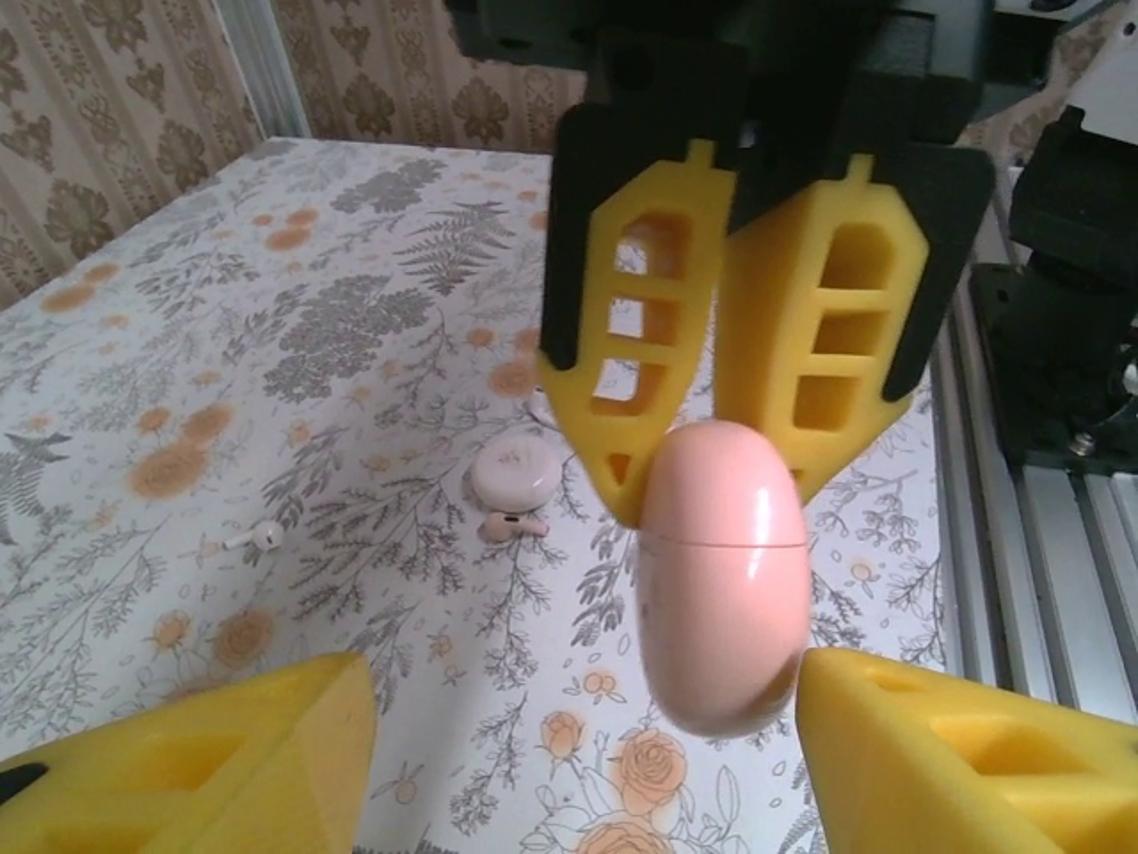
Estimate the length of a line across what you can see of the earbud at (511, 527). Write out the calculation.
Real span ~ 3.5 cm
Opposite edges: (482, 527), (548, 527)
Span in pixels = 548 - 482 = 66 px
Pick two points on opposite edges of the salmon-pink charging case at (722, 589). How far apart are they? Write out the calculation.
Real span ~ 4.5 cm
Opposite edges: (722, 422), (722, 735)
Span in pixels = 735 - 422 = 313 px
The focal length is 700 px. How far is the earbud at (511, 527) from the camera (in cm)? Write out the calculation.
Depth = focal length * real span / span in pixels = 700 * 3.5 / 66 = 37.1 cm
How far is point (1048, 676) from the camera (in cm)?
29.4
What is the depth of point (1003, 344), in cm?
43.6
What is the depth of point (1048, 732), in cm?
6.6
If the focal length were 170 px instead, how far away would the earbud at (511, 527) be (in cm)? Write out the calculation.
Depth = focal length * real span / span in pixels = 170 * 3.5 / 66 = 9.0 cm
